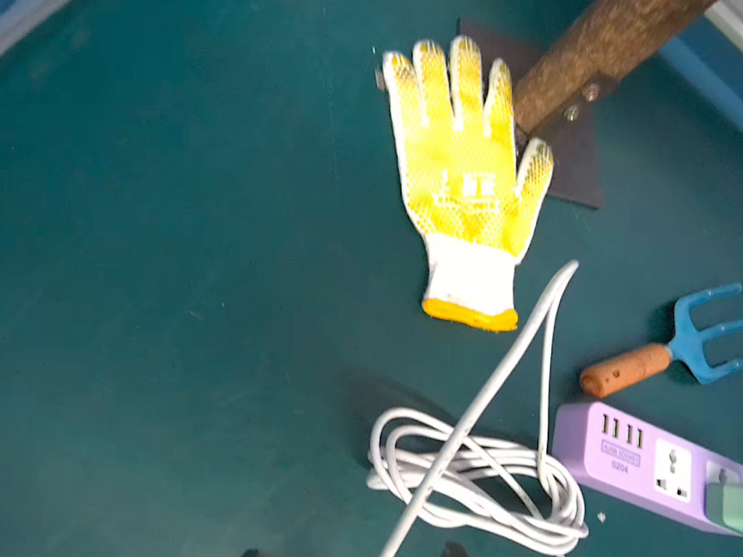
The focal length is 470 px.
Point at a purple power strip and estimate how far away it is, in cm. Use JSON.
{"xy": [623, 457], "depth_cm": 31.0}
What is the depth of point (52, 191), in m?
0.27
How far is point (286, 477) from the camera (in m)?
0.27
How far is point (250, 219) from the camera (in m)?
0.30
